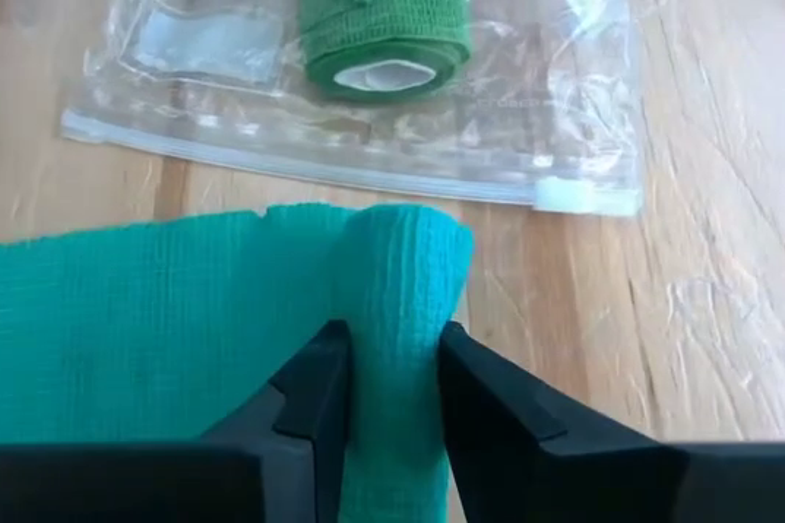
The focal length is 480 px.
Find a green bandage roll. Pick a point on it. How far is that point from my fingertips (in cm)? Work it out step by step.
Where the fingertips would meet: at (395, 342), depth ≈ 10.9 cm
Green bandage roll: at (383, 40), depth ≈ 12.4 cm
Forward = object depth - fingertip depth = 12.4 - 10.9 = 1.5 cm
Right of the fingertips ≈ -0.2 cm
Down from the fingertips ≈ -7.6 cm
Straight-line distance = sqrt(forward^2 + right^2 + down^2) = sqrt(1.5^2 + (-0.2)^2 + (-7.6)^2) = 7.7 cm
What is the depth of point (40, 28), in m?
0.13
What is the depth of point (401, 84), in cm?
12.8
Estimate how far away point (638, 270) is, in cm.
11.7
